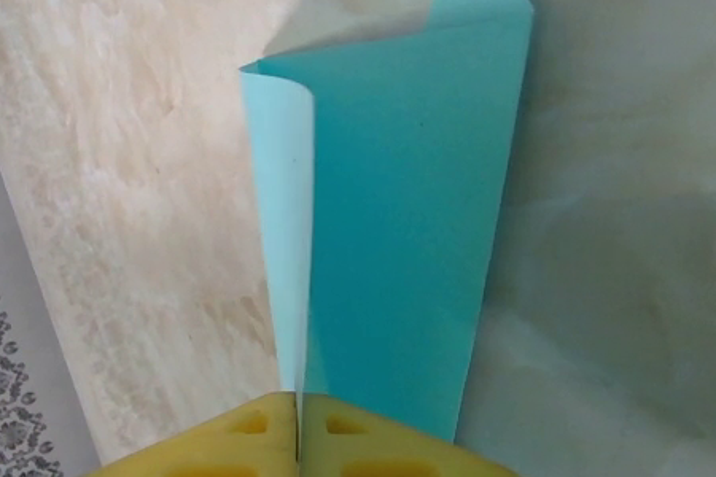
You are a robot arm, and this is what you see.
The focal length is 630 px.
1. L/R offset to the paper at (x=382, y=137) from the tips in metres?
0.015 m to the right, more or less.
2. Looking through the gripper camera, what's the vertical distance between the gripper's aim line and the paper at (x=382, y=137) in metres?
Estimate: 0.035 m up.
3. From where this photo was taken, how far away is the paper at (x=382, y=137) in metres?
That's 0.105 m.
